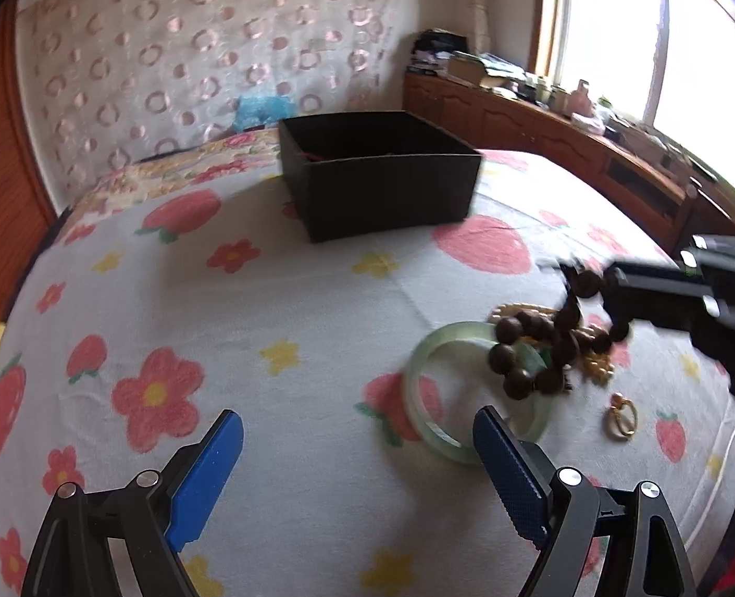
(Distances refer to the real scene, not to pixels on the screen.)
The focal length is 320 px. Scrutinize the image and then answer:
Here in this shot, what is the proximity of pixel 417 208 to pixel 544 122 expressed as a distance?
1.385 m

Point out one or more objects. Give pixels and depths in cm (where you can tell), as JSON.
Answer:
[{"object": "gold ring", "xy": [623, 423]}, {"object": "wooden cabinet", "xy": [558, 127], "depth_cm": 106.1}, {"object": "black open box", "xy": [386, 190], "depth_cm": 19.5}, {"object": "pale green jade bangle", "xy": [430, 409]}, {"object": "strawberry-and-flower cloth", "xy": [235, 325], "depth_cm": 15.6}, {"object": "pearl string", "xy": [508, 312]}]

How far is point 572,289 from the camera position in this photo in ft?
0.372

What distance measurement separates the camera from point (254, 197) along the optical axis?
0.253 metres

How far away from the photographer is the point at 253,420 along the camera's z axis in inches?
4.78

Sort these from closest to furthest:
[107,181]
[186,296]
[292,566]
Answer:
[292,566] → [186,296] → [107,181]

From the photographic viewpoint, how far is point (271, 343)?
15.0 cm

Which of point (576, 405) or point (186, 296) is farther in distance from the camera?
point (186, 296)

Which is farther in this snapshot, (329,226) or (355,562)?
(329,226)

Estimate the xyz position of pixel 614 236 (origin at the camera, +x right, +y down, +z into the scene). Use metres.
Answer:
(0.262, -0.072, 0.262)

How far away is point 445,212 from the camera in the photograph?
0.740 feet

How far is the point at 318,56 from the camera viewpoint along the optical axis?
1551 mm

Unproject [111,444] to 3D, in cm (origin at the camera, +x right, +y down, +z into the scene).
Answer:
(-12.0, 6.5, 10.2)

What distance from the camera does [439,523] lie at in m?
0.095

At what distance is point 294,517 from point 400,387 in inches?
2.82

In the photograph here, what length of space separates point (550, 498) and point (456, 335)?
4.09 inches

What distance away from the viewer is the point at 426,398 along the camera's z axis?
0.134 metres

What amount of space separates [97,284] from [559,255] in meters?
0.356
